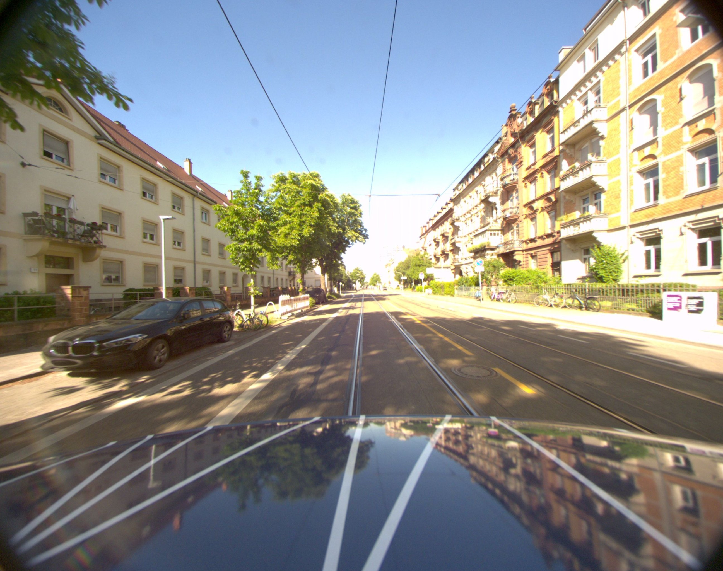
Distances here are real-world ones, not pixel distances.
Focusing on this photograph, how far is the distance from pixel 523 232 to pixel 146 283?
33700mm

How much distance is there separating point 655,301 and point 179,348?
52.7ft

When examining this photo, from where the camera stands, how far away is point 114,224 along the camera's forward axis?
15.6 metres

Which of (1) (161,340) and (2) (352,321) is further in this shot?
(2) (352,321)

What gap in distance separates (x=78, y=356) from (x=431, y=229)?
6409 cm

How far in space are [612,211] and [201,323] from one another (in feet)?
79.3

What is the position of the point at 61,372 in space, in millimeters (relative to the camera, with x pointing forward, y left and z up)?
(4363, 5176, -1438)

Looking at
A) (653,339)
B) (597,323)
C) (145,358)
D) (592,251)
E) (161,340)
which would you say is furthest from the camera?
(592,251)

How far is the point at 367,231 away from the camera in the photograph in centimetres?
3639

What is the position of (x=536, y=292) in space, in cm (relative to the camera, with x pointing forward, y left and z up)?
(1796, -1227, -26)

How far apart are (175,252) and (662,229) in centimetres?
3243

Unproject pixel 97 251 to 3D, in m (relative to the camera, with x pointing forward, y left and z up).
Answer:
(13.68, 14.30, 1.97)

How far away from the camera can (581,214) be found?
18220 mm

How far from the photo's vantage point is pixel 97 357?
14.7 feet

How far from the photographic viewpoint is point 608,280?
54.0 ft

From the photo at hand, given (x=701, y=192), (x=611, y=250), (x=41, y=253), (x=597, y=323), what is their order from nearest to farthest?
(x=597, y=323) < (x=41, y=253) < (x=701, y=192) < (x=611, y=250)

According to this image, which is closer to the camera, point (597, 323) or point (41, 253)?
point (597, 323)

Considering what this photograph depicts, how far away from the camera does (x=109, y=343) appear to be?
4.71 metres

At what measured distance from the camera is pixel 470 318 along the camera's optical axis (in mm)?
11809

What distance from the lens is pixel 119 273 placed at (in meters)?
15.8

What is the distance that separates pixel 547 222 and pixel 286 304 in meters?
24.1

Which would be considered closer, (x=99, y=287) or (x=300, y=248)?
(x=99, y=287)

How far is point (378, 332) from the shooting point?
894 centimetres
